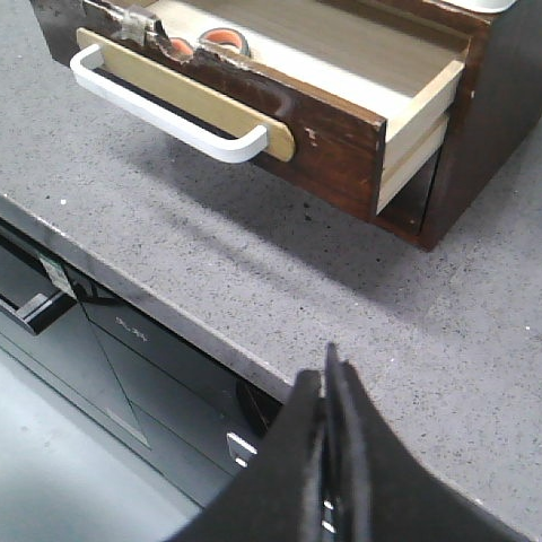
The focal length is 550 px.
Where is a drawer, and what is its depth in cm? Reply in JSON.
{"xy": [348, 84], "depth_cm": 44.4}
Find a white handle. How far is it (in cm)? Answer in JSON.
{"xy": [233, 151], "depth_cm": 33.9}
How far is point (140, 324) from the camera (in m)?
0.567
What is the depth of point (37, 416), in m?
1.281
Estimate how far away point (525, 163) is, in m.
0.575
